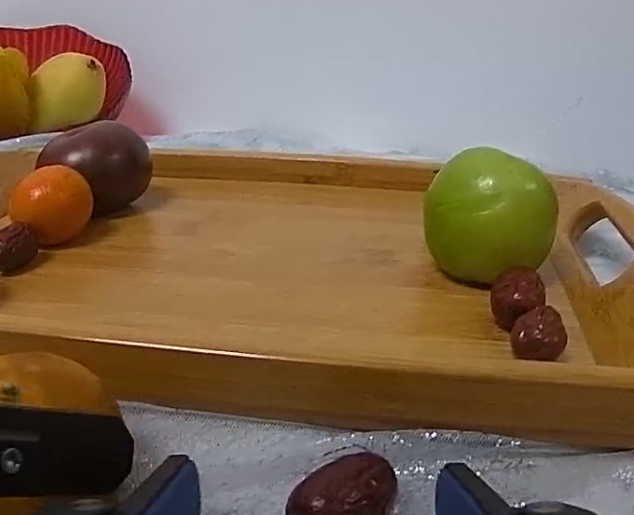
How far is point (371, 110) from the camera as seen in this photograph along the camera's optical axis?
2.480 ft

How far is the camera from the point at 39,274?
0.974ft

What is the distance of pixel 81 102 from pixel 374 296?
16.77 inches

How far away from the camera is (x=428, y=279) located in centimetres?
30.0

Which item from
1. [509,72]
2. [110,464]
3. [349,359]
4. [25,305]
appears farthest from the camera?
[509,72]

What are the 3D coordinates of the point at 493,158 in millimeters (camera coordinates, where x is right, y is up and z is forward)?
(75, 42, 286)

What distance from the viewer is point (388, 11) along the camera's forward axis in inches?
28.18

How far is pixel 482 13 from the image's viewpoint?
70.1cm

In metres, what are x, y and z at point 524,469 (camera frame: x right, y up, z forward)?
(0.062, -0.063, 0.193)

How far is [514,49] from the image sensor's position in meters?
0.708

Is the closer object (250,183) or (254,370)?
(254,370)

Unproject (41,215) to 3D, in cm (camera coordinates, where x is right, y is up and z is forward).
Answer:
(-13.3, 2.2, 31.7)

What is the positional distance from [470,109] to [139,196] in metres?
0.462

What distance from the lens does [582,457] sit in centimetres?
19.6

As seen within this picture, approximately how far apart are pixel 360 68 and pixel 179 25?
0.212 metres

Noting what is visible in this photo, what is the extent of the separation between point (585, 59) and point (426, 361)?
2.031 ft

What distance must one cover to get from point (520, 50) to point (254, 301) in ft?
1.810

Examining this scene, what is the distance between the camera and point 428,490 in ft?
0.614

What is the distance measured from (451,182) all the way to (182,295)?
12.1 centimetres

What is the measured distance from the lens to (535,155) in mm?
743

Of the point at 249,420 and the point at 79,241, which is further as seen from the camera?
the point at 79,241

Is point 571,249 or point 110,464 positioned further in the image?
point 571,249

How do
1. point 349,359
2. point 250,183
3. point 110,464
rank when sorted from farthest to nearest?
1. point 250,183
2. point 349,359
3. point 110,464
